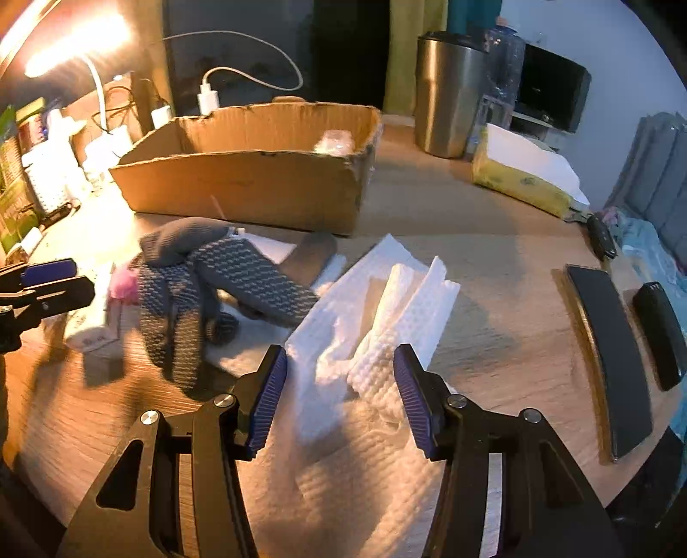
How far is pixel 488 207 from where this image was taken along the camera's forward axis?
0.23 m

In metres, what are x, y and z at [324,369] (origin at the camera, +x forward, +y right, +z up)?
(0.122, -0.007, -0.042)

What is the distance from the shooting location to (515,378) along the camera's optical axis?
12.1 cm

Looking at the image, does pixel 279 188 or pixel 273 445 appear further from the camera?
pixel 279 188

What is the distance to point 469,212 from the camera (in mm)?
217

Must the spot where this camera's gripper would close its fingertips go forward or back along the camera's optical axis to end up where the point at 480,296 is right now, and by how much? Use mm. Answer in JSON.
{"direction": "forward", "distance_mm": 29}

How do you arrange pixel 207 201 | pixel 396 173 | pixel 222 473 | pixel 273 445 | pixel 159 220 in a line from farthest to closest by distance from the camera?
1. pixel 396 173
2. pixel 159 220
3. pixel 207 201
4. pixel 273 445
5. pixel 222 473

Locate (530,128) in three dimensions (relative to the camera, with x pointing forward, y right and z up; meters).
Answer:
(0.907, 0.964, 0.771)

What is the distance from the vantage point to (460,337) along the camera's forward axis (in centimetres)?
14.1

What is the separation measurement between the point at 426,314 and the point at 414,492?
9.1cm

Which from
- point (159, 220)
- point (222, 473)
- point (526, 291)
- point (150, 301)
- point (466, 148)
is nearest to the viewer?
point (222, 473)

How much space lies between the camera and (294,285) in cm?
14.0

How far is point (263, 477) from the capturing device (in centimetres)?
9.4

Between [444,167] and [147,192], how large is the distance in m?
0.32

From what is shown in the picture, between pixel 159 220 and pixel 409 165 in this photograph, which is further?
pixel 409 165

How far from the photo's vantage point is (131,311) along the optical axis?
14.8 centimetres

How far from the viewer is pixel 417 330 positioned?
5.10 inches

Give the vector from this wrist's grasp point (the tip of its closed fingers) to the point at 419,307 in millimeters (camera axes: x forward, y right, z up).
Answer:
(5, 41, 22)

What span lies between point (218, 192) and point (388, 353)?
165mm

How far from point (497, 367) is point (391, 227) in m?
0.13

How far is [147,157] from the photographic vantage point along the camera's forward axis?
0.743 feet

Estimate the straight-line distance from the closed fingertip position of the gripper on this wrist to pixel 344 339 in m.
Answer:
0.007

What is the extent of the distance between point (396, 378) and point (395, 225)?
0.13 meters

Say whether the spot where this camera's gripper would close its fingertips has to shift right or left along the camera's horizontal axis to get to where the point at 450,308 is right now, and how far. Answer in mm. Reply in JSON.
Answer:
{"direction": "right", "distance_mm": 61}

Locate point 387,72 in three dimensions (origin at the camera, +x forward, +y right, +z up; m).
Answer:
(0.639, 0.155, 0.663)

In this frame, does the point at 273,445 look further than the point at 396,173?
No

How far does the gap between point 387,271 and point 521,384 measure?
0.11m
